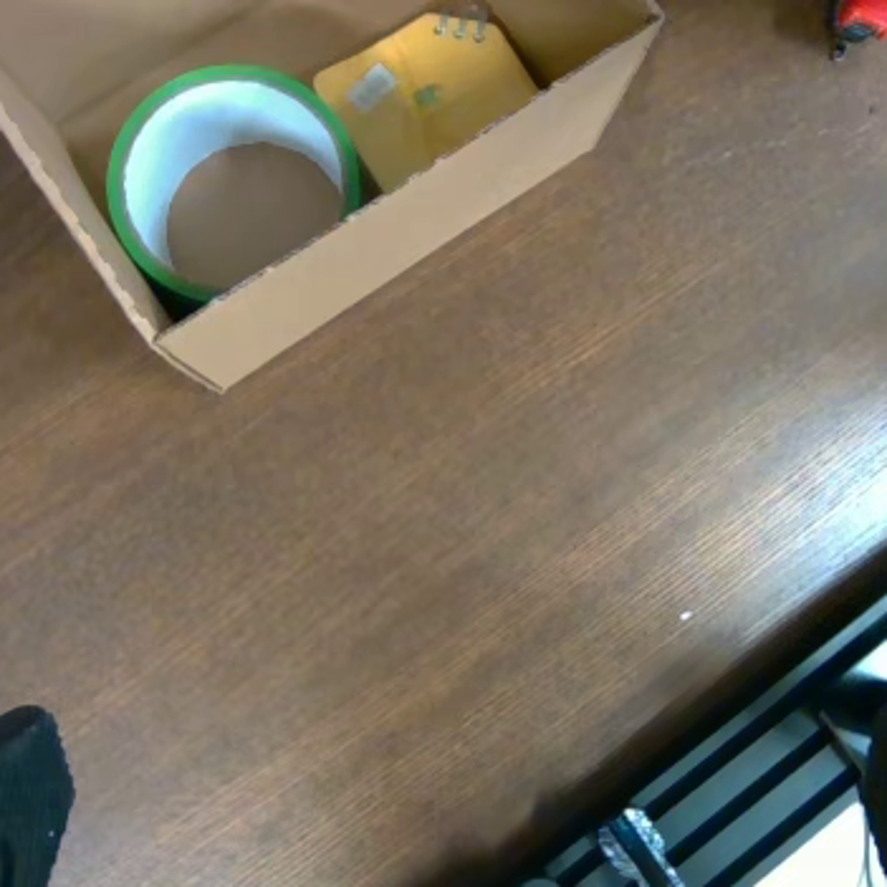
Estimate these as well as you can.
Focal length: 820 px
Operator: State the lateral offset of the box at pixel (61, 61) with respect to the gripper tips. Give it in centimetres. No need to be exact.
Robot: 17cm left
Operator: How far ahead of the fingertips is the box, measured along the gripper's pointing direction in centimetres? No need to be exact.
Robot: 29cm
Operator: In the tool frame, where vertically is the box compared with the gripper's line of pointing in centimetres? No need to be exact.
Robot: 7cm up
